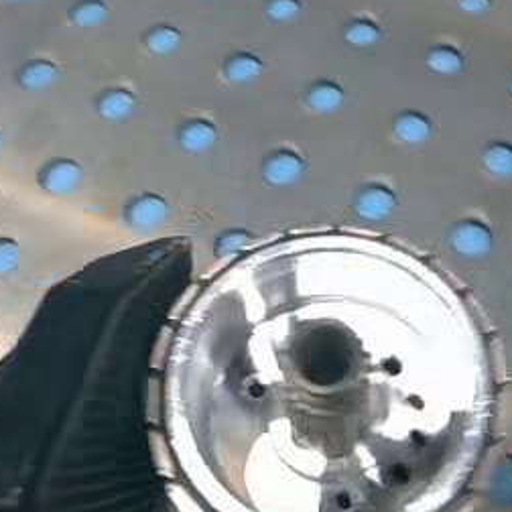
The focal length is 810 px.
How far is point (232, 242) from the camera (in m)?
0.124
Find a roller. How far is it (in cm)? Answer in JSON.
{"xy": [328, 405], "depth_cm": 8.4}
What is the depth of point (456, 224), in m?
0.127
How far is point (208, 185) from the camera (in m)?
0.130
